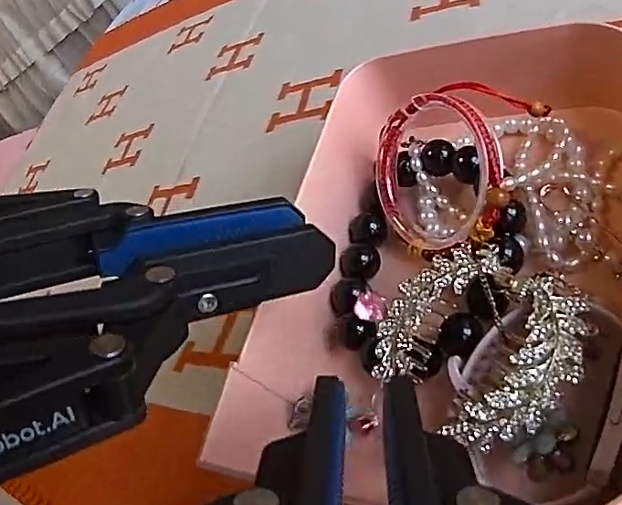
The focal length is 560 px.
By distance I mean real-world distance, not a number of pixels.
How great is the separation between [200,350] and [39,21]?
1.605 meters

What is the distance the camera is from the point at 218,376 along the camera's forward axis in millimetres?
243

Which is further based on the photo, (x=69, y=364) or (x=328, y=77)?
(x=328, y=77)

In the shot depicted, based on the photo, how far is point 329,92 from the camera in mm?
318

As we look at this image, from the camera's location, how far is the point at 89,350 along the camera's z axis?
0.101 m

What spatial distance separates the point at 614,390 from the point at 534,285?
4.2 centimetres

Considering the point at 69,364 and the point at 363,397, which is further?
the point at 363,397

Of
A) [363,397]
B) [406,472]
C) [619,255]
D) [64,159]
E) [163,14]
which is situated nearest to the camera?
[406,472]

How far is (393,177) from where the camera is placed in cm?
22.1

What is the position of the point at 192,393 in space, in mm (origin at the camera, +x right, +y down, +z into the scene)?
(-55, 64, 245)

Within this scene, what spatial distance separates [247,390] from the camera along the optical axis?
0.579ft

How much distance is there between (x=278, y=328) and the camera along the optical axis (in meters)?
0.190

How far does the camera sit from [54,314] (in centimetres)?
10.6

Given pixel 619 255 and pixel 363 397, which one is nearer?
pixel 619 255

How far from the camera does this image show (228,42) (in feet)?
1.433

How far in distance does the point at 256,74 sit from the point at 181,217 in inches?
9.89

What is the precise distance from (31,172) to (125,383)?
52.2cm

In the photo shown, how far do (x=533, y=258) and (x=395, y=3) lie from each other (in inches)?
9.16

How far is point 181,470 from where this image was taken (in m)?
0.224

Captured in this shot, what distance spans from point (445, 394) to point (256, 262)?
7.6 centimetres

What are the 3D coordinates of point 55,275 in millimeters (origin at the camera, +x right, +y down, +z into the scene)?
(-75, 7, 151)

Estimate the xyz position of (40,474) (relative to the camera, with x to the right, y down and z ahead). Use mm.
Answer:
(-154, 124, 271)

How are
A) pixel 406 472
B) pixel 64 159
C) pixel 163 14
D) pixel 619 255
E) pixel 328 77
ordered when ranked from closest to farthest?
pixel 406 472 < pixel 619 255 < pixel 328 77 < pixel 64 159 < pixel 163 14
